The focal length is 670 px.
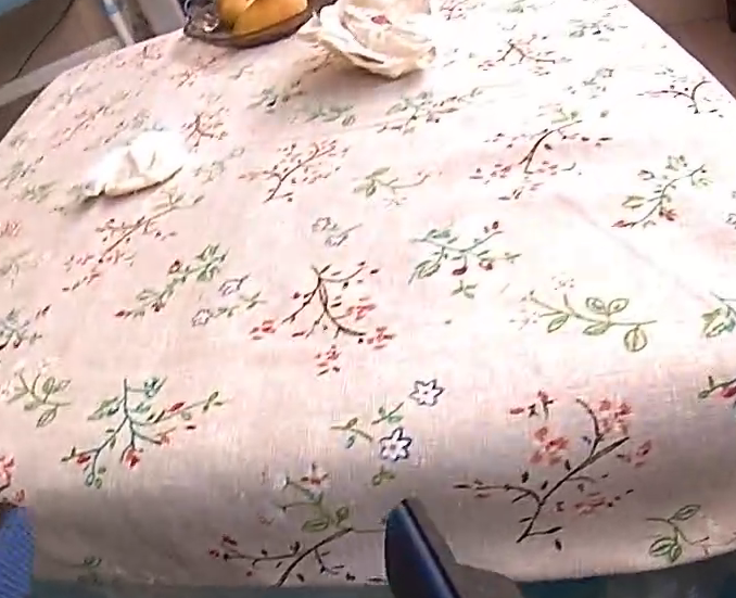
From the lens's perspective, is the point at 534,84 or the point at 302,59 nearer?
the point at 534,84

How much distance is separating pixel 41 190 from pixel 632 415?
14.77 inches

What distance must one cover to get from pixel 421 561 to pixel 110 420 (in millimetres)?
150

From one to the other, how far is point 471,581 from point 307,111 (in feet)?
1.042

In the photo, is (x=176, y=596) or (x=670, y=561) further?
(x=176, y=596)

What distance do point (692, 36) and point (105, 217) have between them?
1.389m

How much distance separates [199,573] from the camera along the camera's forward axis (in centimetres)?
20.5

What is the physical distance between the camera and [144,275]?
0.932ft

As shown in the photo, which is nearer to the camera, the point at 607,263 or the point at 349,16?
the point at 607,263

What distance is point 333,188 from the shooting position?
297 millimetres

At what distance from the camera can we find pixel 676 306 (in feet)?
0.615

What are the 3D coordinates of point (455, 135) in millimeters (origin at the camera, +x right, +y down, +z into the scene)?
(43, -76, 305)

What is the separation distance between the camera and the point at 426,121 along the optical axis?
323mm

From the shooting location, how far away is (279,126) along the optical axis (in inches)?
14.24

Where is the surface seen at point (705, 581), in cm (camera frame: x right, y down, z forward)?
(13.8, 10.3, 22.0)

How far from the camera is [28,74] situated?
136.0 cm

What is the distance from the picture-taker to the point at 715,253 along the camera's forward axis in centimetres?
19.9

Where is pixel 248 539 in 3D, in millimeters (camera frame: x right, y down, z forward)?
(-35, 74, 194)

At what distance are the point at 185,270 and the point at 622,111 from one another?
20.9 centimetres

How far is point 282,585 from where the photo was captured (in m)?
0.208

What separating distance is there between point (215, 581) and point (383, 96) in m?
0.264

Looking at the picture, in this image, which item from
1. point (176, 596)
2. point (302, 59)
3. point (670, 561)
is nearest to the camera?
point (670, 561)

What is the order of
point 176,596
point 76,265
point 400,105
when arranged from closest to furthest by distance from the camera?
point 176,596
point 76,265
point 400,105
